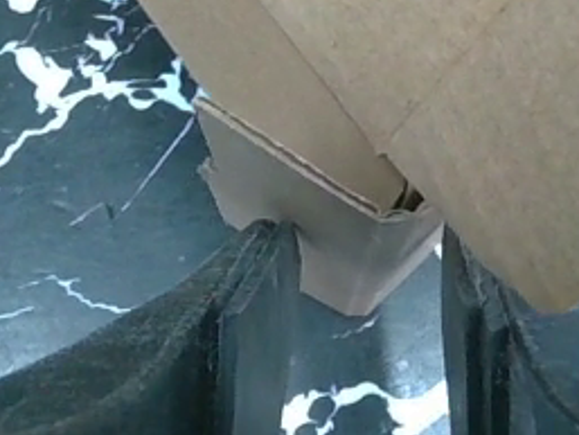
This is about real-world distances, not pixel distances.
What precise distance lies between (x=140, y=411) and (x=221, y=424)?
0.034 m

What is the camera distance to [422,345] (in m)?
0.228

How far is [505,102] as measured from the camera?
0.088 m

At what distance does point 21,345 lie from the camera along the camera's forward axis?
0.229 metres

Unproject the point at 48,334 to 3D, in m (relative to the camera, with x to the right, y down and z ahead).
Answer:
(-0.058, 0.028, 0.230)

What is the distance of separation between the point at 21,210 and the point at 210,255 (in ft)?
0.161

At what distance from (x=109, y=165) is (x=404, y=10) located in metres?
0.157

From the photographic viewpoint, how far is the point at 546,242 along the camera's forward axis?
0.093 meters

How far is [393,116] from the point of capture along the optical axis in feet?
0.327

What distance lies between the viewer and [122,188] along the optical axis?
23.8 cm

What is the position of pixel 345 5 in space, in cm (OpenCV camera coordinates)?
(0.6, -2.4, 9.9)

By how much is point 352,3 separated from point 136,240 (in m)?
0.147

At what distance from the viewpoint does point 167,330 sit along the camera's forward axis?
0.097 metres

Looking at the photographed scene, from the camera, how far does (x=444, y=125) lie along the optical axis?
9.5 cm

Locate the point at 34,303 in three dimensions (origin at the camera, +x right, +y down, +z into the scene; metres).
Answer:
(-0.062, 0.021, 0.231)

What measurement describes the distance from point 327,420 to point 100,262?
2.73 inches

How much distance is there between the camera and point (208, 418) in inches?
4.11
